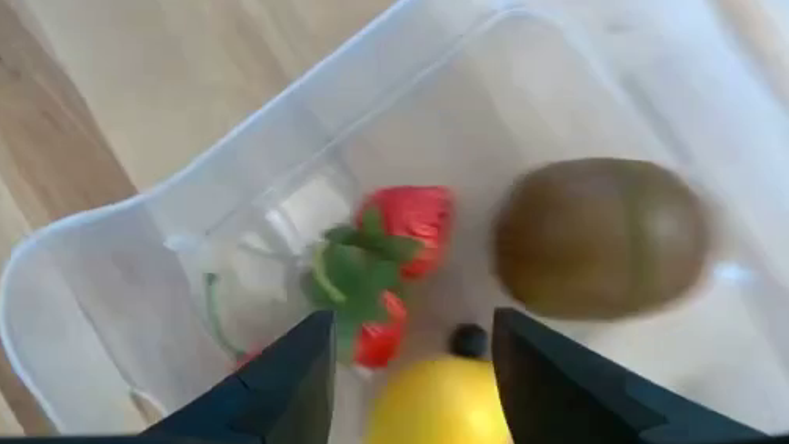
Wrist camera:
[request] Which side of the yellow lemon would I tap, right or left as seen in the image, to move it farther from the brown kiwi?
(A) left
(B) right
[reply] (B) right
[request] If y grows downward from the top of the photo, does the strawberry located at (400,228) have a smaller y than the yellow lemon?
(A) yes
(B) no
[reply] (A) yes
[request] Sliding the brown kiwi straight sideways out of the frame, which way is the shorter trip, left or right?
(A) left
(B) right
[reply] (B) right
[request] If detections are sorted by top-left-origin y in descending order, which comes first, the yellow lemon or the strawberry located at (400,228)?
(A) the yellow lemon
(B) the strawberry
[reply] (A) the yellow lemon
